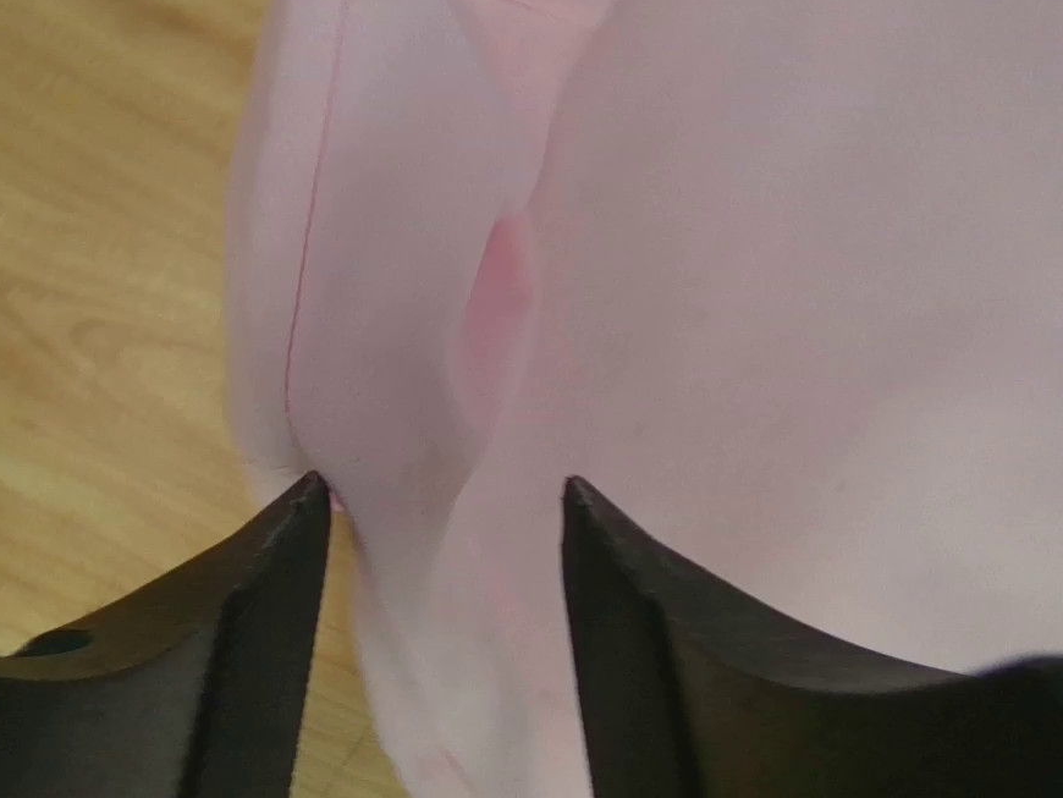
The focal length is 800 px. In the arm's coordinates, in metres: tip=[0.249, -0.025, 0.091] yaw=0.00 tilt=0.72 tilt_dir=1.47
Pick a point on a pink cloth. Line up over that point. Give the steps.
Pink cloth: pixel (727, 224)
Where the gripper would land: (422, 424)
Gap right in the image: about 0.082 m
Gap up in the image: about 0.055 m
Image right, in the arm's axes = (cos(yaw), sin(yaw)) = (cos(0.00), sin(0.00)) = (1.000, 0.000)
Image up, in the arm's axes = (-sin(yaw), cos(yaw)) = (0.000, 1.000)
Move = gap right * image right + gap up * image up = 0.082 * (1.000, 0.000) + 0.055 * (0.000, 1.000) = (0.082, 0.055) m
Goal = tip + move = (0.249, -0.025) + (0.082, 0.055) = (0.331, 0.030) m
Distance to move = sqrt(0.082^2 + 0.055^2) = 0.099 m
Lined up already (within 0.02 m)? 0.099 >= 0.02, so no
